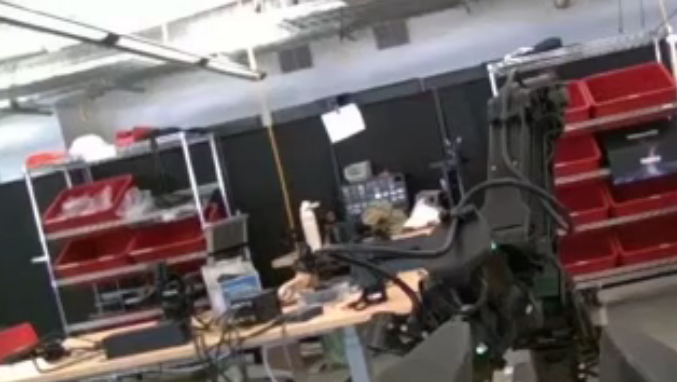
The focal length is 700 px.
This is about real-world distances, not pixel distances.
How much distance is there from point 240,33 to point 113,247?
1.724 m

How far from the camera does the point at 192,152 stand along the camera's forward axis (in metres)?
5.123

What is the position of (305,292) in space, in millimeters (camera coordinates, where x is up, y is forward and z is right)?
(-353, 2470, -104)

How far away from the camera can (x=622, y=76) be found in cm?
433.0

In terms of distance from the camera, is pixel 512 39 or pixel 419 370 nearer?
pixel 419 370

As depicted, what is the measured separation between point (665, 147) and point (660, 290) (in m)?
0.919

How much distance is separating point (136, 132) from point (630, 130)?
3.366 m

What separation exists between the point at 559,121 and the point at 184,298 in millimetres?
1892

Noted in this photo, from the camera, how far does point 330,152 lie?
16.051ft

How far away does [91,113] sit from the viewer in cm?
554.9

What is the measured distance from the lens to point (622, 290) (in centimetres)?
410.7

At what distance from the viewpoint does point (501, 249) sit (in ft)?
2.016

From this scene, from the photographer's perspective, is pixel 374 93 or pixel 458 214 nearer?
pixel 458 214

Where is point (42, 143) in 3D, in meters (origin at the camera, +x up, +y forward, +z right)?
(0.321, 5.479, -2.053)

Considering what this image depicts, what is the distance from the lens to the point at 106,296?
492.6cm

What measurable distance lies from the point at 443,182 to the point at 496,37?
114.0cm

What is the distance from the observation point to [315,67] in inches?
206.64

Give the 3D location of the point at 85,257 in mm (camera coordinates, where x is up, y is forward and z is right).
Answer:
(-465, 5103, -1668)

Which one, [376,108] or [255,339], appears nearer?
[255,339]

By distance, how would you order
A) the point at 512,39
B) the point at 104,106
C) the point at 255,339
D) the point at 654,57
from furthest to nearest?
the point at 104,106 > the point at 512,39 > the point at 654,57 > the point at 255,339

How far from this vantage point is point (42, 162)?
5.355m

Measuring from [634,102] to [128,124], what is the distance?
3.583m

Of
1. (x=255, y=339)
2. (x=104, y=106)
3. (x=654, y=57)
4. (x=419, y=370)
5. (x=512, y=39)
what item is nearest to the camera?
(x=419, y=370)
